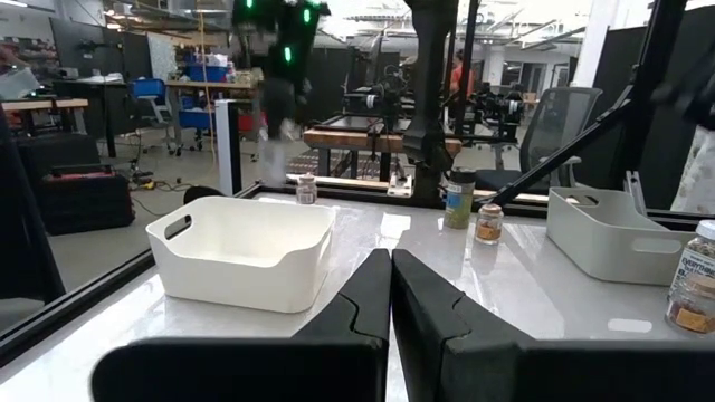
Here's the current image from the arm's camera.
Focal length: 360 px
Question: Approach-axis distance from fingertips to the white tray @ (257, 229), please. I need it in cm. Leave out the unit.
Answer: 35.5

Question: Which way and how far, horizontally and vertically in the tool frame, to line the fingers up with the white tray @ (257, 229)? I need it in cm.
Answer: 15.1 to the left, then 14.6 down

